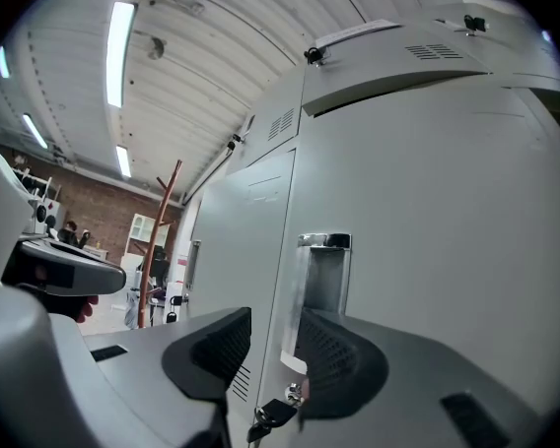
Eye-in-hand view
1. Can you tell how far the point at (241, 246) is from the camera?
21.3cm
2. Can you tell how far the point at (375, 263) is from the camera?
9.3cm
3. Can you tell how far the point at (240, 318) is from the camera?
8.0cm
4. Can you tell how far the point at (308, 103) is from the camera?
17.2cm
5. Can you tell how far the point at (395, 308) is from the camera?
7.3cm
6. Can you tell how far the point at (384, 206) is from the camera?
10.1cm
